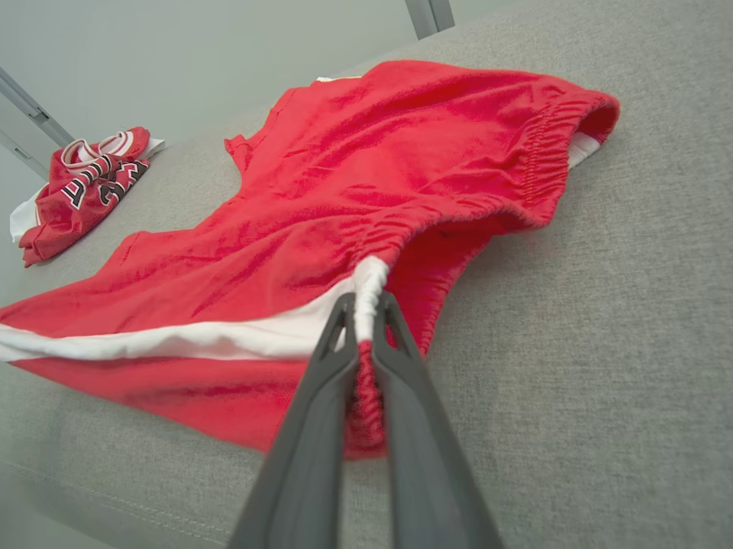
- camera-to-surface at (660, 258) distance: 140 millimetres.
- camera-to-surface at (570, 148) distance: 178 millimetres.
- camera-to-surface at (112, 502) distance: 208 millimetres.
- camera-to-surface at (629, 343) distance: 130 millimetres.
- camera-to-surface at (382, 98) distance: 238 millimetres.
